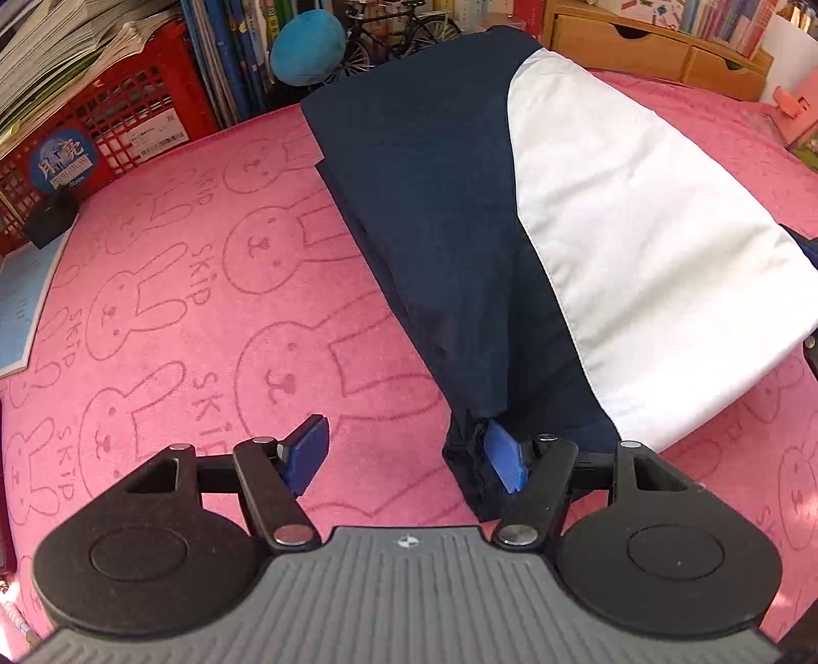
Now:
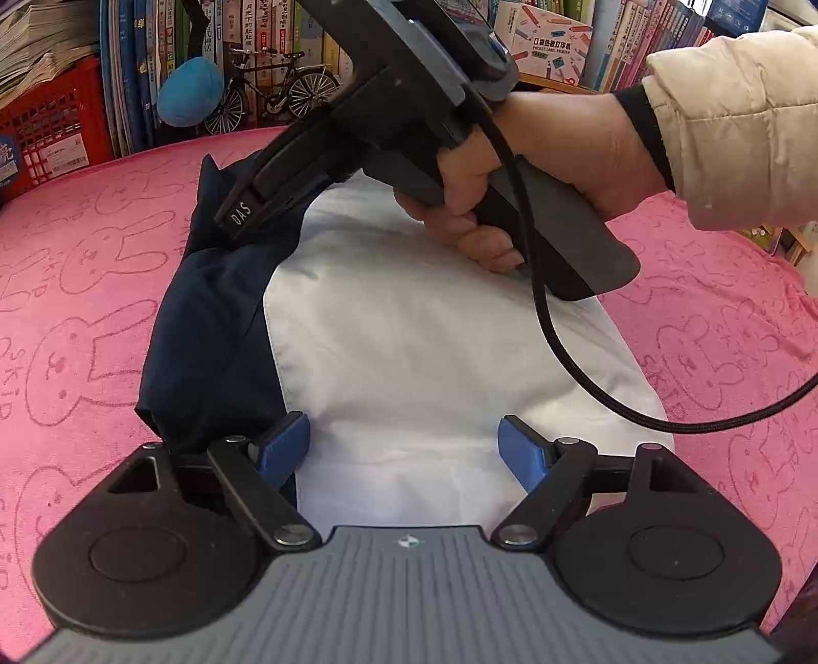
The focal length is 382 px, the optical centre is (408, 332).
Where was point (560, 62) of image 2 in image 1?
[663, 9]
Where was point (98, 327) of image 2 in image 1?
[325, 331]
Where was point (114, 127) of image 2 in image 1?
[214, 96]
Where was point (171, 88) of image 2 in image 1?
[288, 44]
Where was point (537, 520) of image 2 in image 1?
on the gripper
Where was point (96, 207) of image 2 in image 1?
[228, 186]
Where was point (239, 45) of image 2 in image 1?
out of view
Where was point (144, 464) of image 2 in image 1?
on the gripper
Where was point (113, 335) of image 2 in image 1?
[354, 337]
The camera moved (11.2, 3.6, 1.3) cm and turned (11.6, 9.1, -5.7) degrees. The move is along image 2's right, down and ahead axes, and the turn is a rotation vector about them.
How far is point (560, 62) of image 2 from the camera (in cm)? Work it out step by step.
In image 1: (663, 9)
Lens distortion: too large to triangulate
Estimated depth ≈ 37.1 cm
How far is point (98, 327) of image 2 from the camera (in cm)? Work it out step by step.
In image 1: (325, 331)
Lens distortion: too large to triangulate
Estimated depth ≈ 17.6 cm
